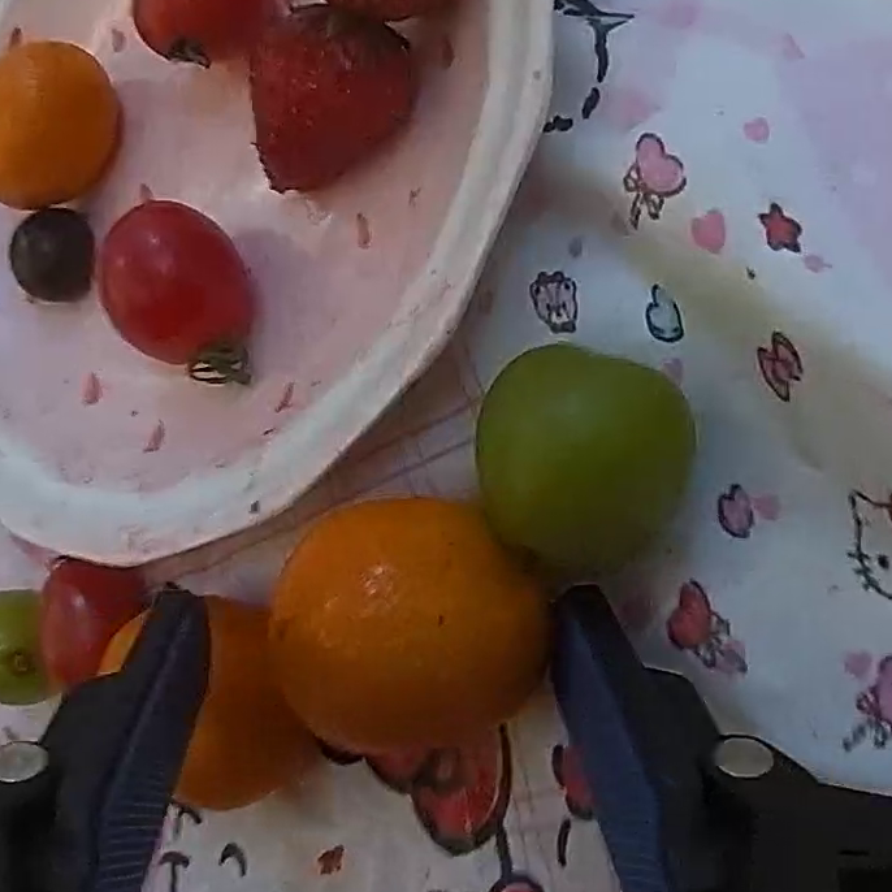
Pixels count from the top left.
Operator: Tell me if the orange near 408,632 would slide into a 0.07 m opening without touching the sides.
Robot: yes
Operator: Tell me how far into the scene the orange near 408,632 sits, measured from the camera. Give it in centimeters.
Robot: 10.4
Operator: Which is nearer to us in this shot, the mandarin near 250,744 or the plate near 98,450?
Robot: mandarin
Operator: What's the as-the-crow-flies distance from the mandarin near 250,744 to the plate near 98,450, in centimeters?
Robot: 7.8
